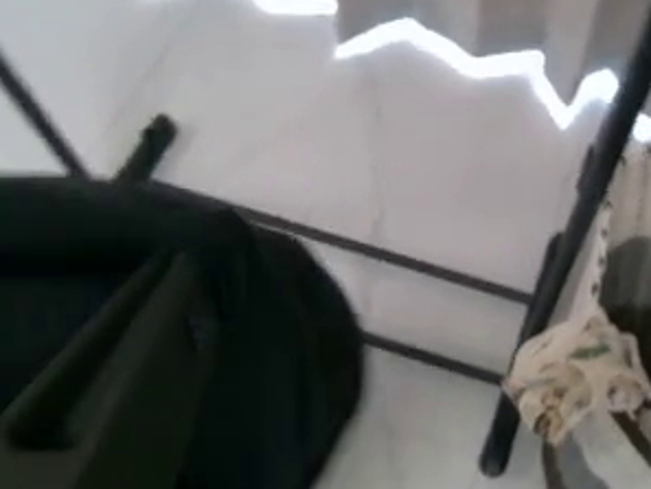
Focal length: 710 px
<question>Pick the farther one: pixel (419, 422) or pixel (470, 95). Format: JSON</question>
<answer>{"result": "pixel (470, 95)"}</answer>
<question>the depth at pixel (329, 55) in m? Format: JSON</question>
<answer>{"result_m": 1.35}</answer>
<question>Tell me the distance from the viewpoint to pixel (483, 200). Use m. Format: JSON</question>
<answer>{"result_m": 1.19}</answer>
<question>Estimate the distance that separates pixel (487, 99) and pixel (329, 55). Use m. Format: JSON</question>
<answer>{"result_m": 0.31}</answer>
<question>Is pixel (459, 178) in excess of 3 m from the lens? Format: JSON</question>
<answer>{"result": false}</answer>
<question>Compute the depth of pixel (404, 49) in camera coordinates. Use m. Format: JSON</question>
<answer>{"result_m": 1.34}</answer>
